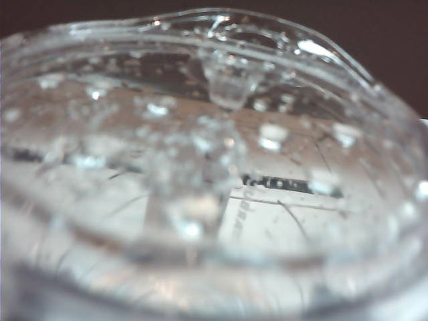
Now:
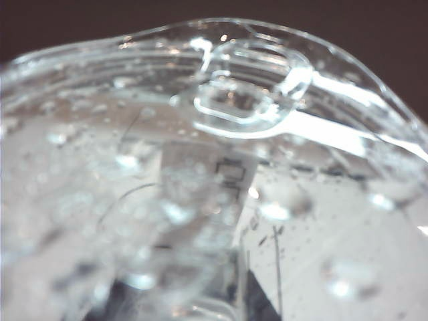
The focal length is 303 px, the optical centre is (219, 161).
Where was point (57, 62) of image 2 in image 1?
out of view
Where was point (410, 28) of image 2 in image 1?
out of view
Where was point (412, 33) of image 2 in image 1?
out of view
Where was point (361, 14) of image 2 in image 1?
out of view
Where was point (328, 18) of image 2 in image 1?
out of view
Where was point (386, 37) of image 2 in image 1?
out of view
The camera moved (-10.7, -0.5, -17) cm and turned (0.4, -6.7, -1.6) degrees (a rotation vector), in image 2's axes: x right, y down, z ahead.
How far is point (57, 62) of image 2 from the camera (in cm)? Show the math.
Same point in image 1: out of view, so can't triangulate
Depth ~ 45.6 cm
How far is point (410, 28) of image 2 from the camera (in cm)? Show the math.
Same point in image 1: out of view, so can't triangulate
Depth ~ 40.7 cm
